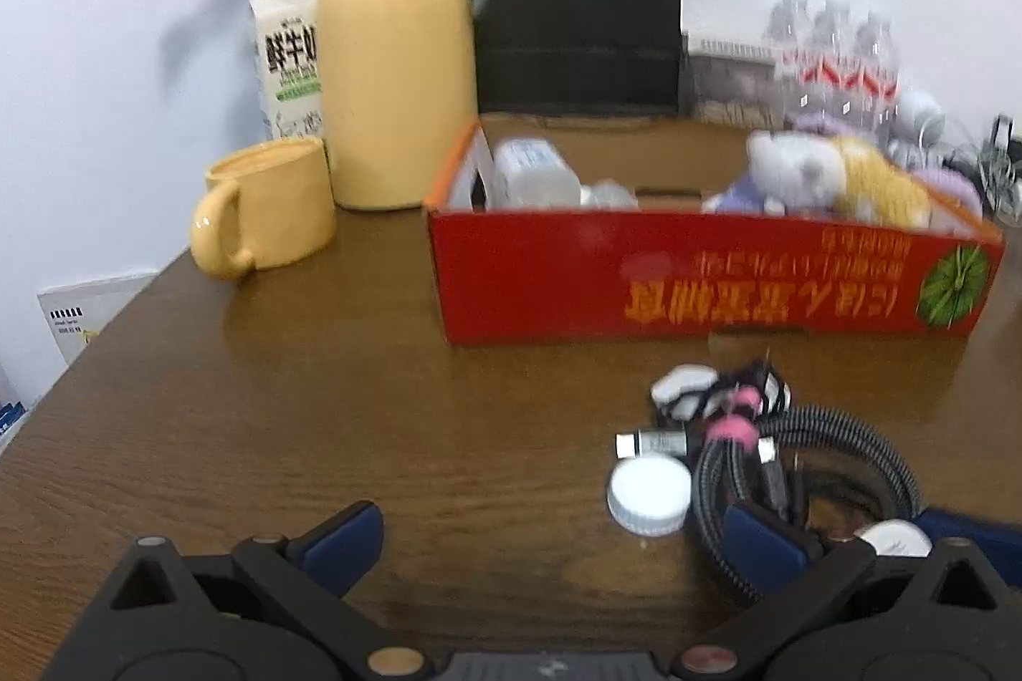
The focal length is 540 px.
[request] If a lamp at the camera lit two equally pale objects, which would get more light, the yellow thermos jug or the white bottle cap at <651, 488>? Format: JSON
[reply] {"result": "the white bottle cap"}
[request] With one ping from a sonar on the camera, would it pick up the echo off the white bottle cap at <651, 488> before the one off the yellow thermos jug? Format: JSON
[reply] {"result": "yes"}
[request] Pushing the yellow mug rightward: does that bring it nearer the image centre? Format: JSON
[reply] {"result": "yes"}
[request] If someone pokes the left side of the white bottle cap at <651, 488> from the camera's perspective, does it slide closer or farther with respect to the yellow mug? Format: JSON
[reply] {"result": "farther"}
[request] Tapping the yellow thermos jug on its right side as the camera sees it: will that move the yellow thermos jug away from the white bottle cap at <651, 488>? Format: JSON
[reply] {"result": "yes"}
